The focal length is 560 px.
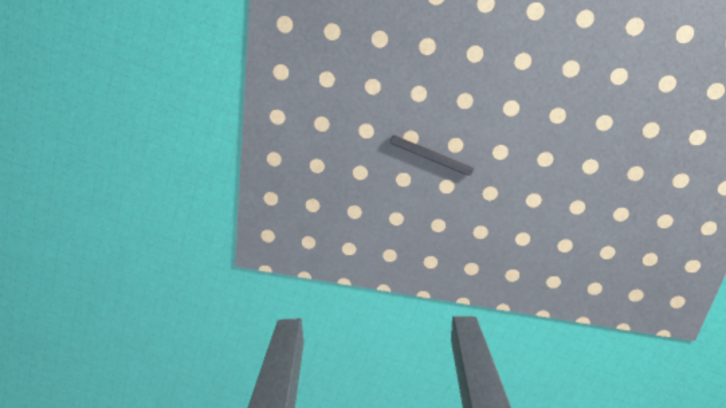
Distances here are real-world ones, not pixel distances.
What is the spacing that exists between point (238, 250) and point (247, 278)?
0.027 meters

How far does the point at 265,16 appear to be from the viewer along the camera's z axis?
358 mm

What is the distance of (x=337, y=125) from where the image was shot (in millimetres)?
383

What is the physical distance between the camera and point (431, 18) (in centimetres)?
35.0

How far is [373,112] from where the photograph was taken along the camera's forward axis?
0.377 meters

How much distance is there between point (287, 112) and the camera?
38.2 cm

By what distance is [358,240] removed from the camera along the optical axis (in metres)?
0.417

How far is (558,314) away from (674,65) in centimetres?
19.5

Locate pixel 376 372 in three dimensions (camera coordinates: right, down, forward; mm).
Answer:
(11, 140, 468)

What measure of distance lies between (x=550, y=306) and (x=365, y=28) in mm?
248

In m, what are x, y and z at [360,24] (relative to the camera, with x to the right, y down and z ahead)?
(-0.002, -0.115, 0.355)

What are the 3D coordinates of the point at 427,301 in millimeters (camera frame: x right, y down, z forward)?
(50, 76, 436)

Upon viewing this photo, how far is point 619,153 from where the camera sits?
0.375 meters

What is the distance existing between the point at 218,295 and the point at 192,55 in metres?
0.189

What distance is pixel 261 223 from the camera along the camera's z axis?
0.418m

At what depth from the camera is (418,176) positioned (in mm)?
393

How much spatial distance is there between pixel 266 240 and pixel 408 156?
127mm
